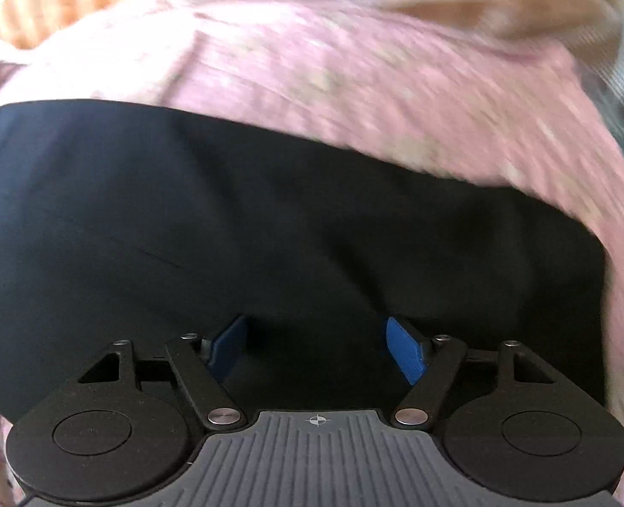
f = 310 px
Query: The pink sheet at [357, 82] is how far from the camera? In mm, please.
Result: 252 millimeters or so.
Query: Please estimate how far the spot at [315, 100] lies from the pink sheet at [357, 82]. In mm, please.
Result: ~47 millimeters
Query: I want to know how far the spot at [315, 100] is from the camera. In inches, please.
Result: It's roughly 9.3 inches from the lens.
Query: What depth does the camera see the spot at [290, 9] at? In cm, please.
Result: Looks like 33.2 centimeters.
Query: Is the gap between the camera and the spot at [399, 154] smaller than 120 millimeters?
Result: nope
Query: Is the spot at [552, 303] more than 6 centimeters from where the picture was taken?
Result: yep
